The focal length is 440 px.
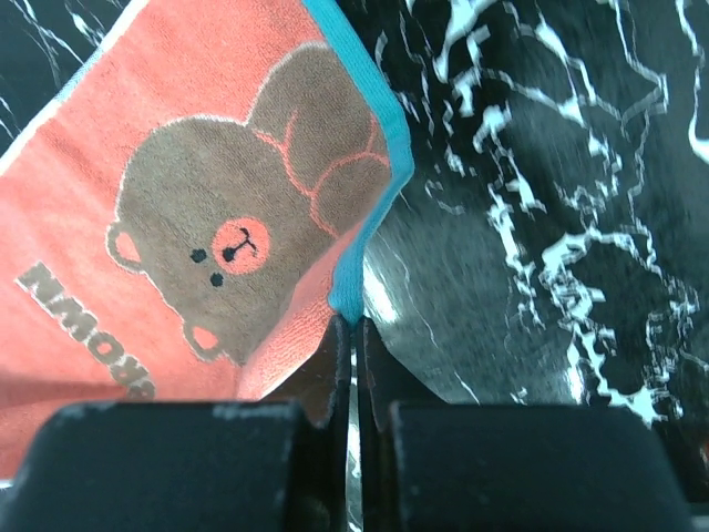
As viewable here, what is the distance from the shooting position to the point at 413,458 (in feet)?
0.11

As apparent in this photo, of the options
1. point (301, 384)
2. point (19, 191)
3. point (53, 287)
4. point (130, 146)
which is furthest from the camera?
point (53, 287)

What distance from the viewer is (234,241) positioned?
0.863 feet

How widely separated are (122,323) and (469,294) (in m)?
0.24

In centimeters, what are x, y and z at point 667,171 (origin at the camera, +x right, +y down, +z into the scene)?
(14.2, -4.6, 19.8)

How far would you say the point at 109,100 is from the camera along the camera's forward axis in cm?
24.0

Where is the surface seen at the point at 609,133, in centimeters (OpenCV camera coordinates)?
(11.4, -6.3, 19.6)

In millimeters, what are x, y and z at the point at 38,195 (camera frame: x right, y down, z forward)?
(-207, -48, 277)

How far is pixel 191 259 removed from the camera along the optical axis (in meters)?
0.28

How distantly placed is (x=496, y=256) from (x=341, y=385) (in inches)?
6.61

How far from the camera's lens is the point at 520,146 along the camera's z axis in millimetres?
207

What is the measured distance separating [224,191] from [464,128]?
137 millimetres

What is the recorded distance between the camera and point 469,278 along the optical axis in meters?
0.24

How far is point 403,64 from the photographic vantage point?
0.661ft

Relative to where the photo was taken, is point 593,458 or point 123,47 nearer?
point 593,458

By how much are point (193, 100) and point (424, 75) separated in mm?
122

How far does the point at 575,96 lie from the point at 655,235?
0.08 m

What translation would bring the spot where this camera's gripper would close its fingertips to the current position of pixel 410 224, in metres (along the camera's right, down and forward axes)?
(0.030, -0.045, 0.088)

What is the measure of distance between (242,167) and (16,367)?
0.28 m

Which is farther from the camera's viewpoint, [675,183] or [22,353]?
[22,353]

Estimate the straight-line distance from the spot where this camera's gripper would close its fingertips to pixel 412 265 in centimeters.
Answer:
10.6

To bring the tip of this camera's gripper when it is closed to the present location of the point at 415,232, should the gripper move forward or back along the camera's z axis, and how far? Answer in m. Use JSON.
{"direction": "forward", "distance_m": 0.089}

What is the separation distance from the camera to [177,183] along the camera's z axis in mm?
254

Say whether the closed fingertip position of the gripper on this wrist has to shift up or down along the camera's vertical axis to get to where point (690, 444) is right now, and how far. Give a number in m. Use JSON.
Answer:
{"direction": "down", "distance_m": 0.088}

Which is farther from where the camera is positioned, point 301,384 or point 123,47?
point 123,47

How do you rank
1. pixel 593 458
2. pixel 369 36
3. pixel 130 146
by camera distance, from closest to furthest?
1. pixel 593 458
2. pixel 369 36
3. pixel 130 146

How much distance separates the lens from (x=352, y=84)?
20.9 cm
